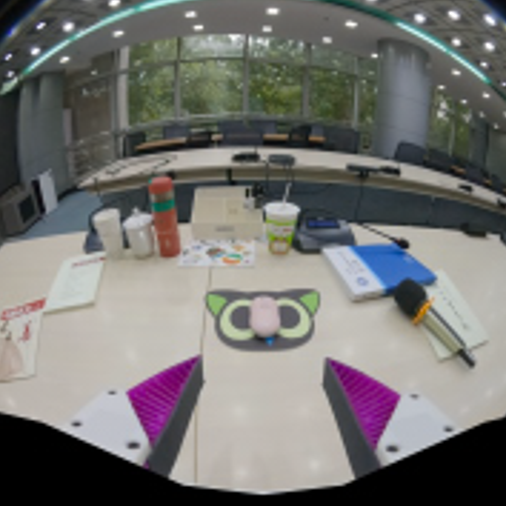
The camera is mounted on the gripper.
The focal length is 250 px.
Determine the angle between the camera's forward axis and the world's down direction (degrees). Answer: 58°
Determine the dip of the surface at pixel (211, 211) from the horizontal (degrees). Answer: 34°
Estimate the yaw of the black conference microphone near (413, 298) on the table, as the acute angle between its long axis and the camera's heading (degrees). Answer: 34°
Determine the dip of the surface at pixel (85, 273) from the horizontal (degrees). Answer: 0°
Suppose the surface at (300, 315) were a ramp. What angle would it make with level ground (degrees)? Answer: 0°
